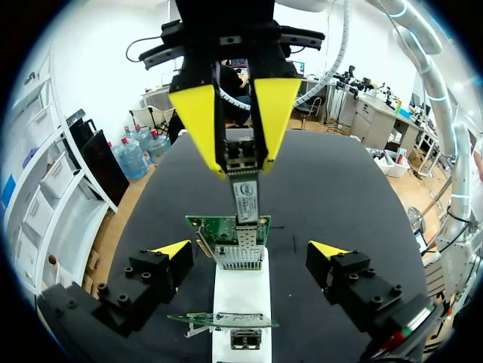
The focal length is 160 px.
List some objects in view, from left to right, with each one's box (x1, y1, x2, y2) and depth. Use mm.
1. gray desk: [109, 130, 427, 363], 334 mm
2. gray desk: [141, 85, 173, 110], 2218 mm
3. green circuit board: [186, 216, 271, 246], 128 mm
4. white rectangular stand: [212, 248, 272, 363], 185 mm
5. computer monitor: [290, 61, 305, 76], 1894 mm
6. office chair: [294, 87, 326, 130], 1641 mm

